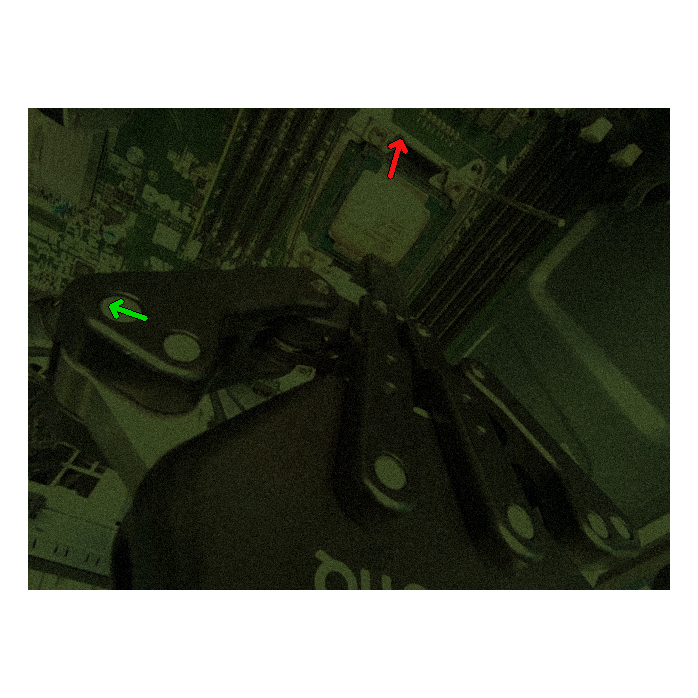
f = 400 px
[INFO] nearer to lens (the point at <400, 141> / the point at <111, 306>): point at <111, 306>
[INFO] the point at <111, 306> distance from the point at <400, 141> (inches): 6.6
